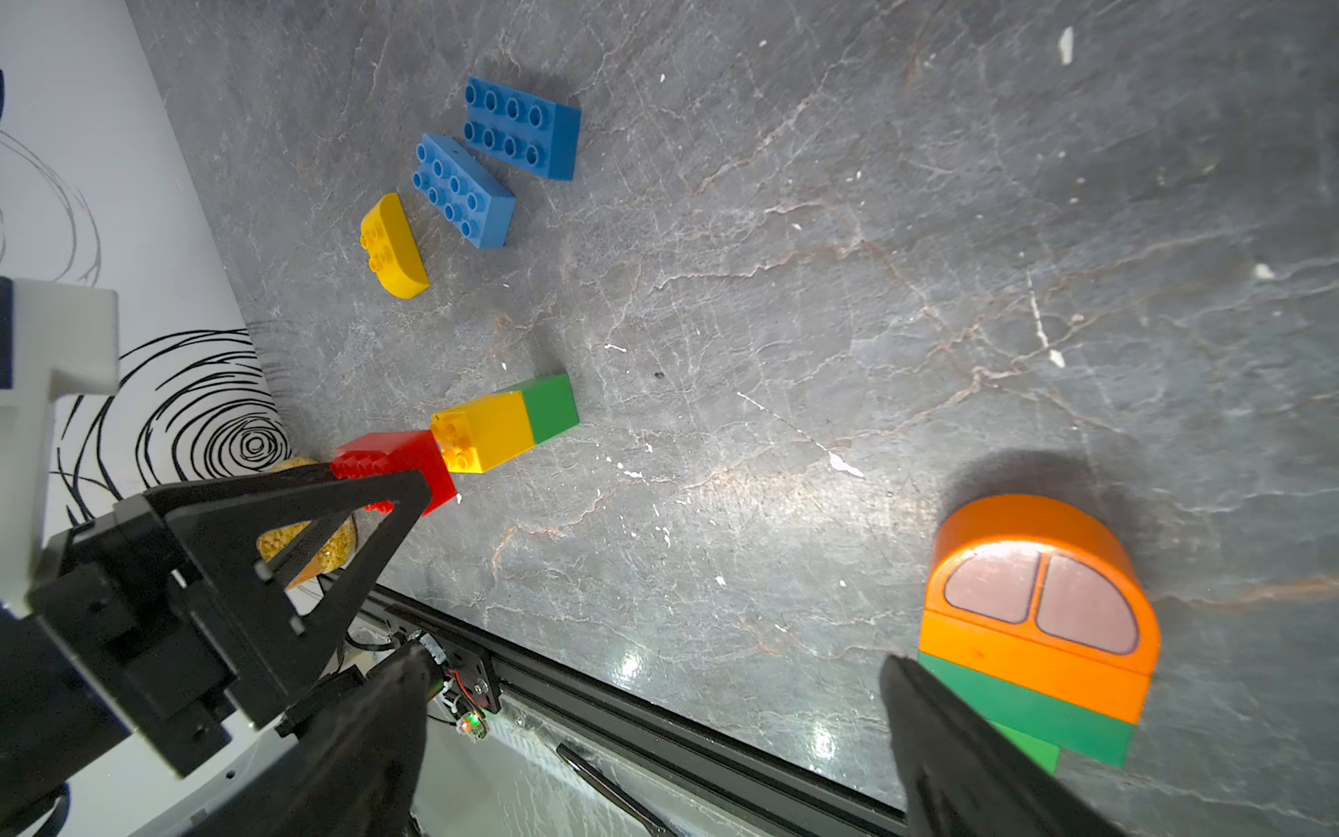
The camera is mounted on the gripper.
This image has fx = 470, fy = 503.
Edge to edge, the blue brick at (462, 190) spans thirty-five millimetres.
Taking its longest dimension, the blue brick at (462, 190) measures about seventy-one millimetres.
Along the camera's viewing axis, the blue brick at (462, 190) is two hundred seventy millimetres out.
